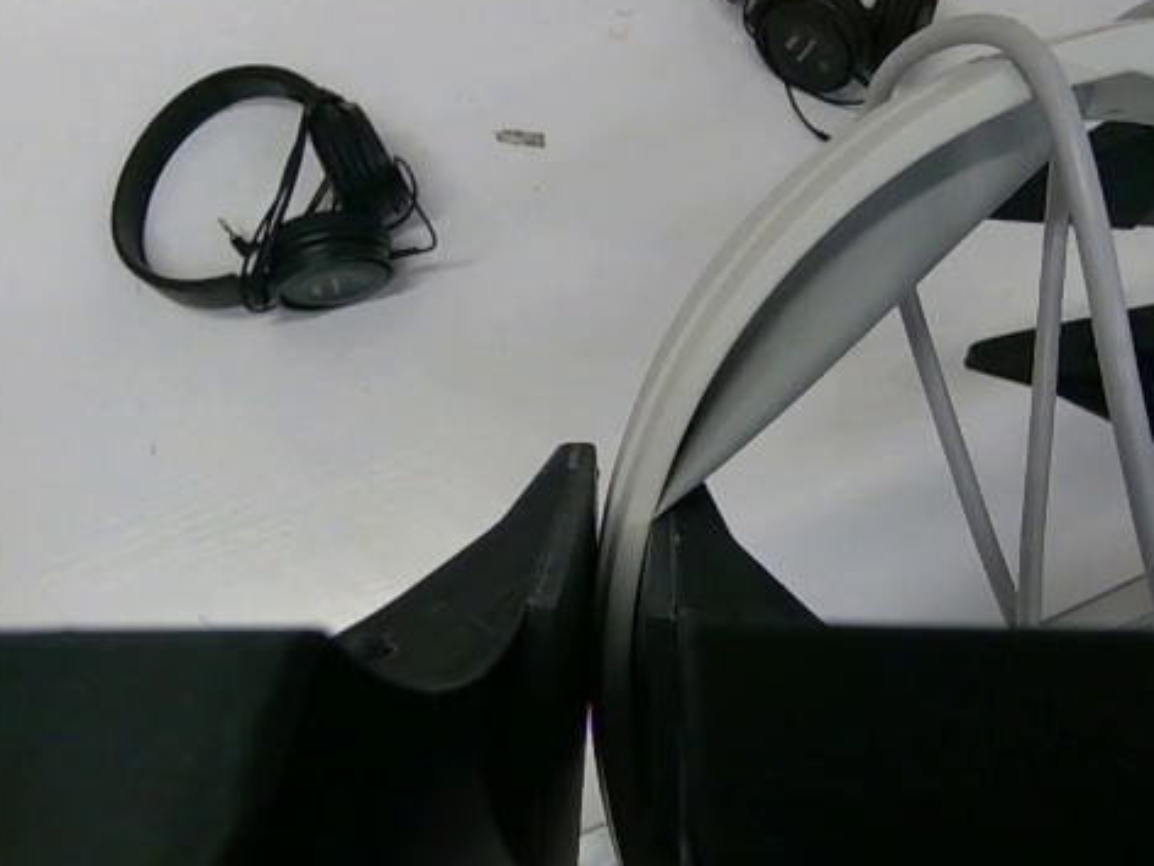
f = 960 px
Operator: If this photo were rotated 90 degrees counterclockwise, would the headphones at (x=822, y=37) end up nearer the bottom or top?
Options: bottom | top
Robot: top
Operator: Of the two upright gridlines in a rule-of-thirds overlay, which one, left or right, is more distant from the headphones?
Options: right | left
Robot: left
